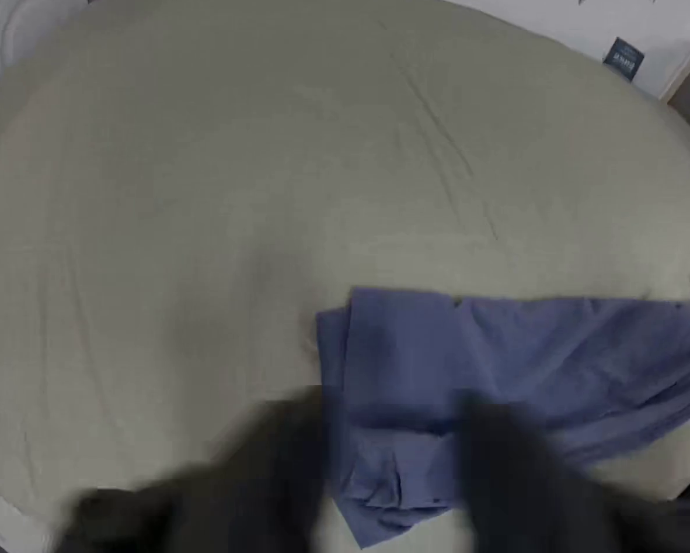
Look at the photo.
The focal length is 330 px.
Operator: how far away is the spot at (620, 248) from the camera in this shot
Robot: 303 millimetres.
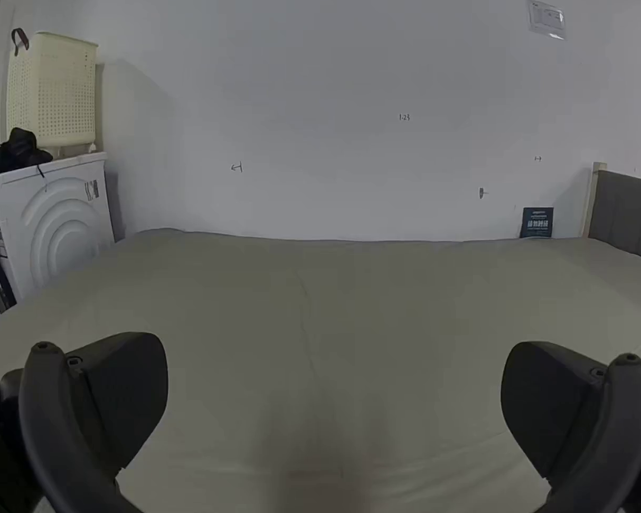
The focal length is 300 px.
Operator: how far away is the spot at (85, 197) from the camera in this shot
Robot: 939 millimetres.
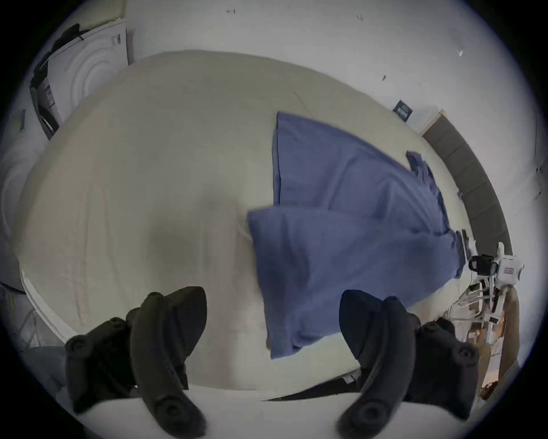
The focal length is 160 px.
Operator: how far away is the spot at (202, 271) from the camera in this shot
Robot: 150 millimetres.
